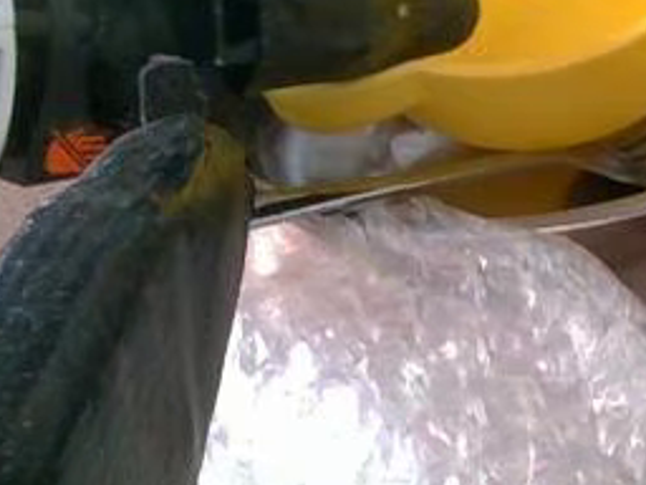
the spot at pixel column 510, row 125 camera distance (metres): 0.214
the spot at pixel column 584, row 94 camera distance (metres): 0.206
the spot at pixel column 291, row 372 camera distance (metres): 0.159
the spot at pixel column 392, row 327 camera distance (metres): 0.160
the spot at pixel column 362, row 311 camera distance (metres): 0.164
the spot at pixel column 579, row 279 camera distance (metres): 0.161
